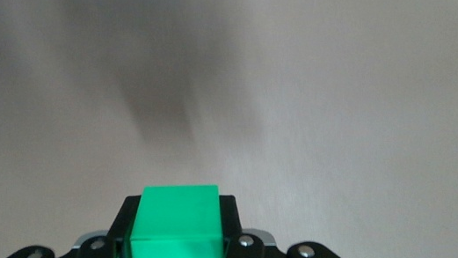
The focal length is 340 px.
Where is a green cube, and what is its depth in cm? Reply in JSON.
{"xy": [176, 238], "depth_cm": 12.3}
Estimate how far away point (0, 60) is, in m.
0.257
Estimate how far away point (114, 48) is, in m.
0.253
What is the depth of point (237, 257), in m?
0.106
